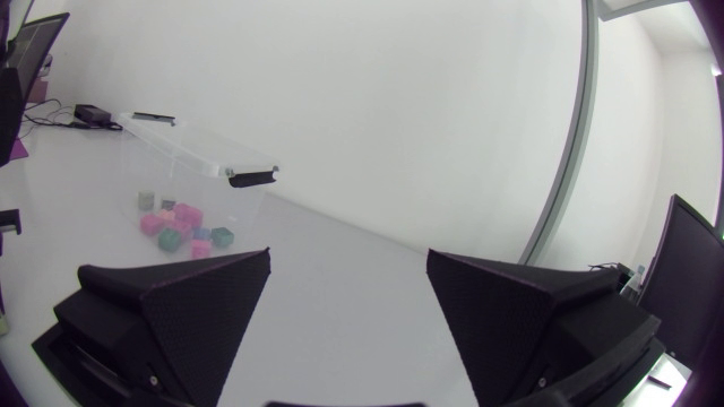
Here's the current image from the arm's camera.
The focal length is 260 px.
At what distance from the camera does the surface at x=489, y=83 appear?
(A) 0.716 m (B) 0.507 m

(A) 0.716 m

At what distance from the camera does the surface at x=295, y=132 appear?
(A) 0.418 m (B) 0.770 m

(B) 0.770 m

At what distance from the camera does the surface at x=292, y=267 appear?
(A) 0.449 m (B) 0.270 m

(A) 0.449 m

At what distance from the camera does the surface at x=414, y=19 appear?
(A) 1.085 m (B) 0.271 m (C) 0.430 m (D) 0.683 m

(D) 0.683 m

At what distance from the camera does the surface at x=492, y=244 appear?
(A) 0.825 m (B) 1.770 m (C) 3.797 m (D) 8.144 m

(A) 0.825 m

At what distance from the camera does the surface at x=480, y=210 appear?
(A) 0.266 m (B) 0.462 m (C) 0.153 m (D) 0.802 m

(D) 0.802 m

